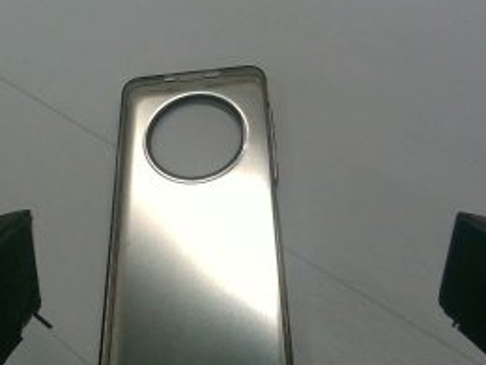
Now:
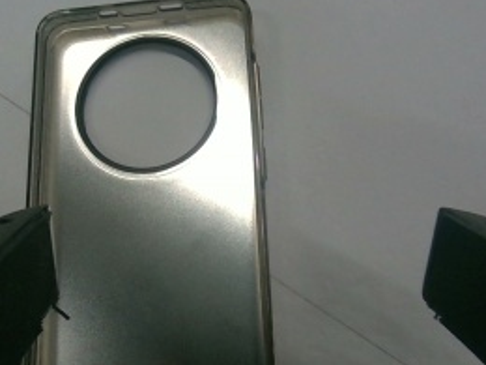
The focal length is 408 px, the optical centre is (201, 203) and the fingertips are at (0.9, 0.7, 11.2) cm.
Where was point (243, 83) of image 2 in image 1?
[261, 121]
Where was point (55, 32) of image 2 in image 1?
[133, 91]
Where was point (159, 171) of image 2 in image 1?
[202, 179]
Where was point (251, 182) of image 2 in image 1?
[268, 186]
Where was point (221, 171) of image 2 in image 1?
[246, 179]
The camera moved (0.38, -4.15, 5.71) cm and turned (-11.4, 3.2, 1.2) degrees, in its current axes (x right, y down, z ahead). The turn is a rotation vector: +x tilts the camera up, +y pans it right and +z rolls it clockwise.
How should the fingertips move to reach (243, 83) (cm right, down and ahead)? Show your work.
Match in image 1: (261, 121)
Lens distortion: small
Without the rotation = (261, 121) rotated by (11.4, -3.2, -1.2) degrees = (238, 32)
Shift in y = 32 - 83 = -51 px
Pixels from centre = 32 - 203 = -171 px
Depth = (focal length · move down - pixels from centre · move ahead) / shift = (408 · (-4.15) - (-171) · 5.71) / (-51) = (-1693.2 - (-976.41)) / (-51) = -716.79 / (-51) = 14.1 cm
Right of the camera = (x - centre x) · depth / focal length = (243 - 201) · 14.1 / 408 = 1.5 cm
Down from the camera = (y - centre y) · depth / focal length = (83 - 203) · 14.1 / 408 = -4.1 cm
Offset = (right, down, depth) - fingertips = (1.5, -4.1, 14.1) - (0.9, 0.7, 11.2) = (0.6, -4.8, 2.9) cm
Would the fingertips close on that exact spot? no
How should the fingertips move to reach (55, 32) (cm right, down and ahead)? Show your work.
Match in image 1: (133, 91)
Lens distortion: small
Without the rotation = (133, 91) rotated by (11.4, -3.2, -1.2) degrees = (99, -3)
Shift in x = 99 - 55 = 44 px
Pixels from centre = 99 - 201 = -102 px
Depth = (focal length · move right - pixels from centre · move ahead) / shift = (408 · 0.38 - (-102) · 5.71) / 44 = (155.04 - (-582.42)) / 44 = 737.46 / 44 = 16.8 cm
Right of the camera = (x - centre x) · depth / focal length = (55 - 201) · 16.8 / 408 = -6.0 cm
Down from the camera = (y - centre y) · depth / focal length = (32 - 203) · 16.8 / 408 = -7.0 cm
Offset = (right, down, depth) - fingertips = (-6.0, -7.0, 16.8) - (0.9, 0.7, 11.2) = (-6.9, -7.7, 5.6) cm
Would the fingertips close on that exact spot? no
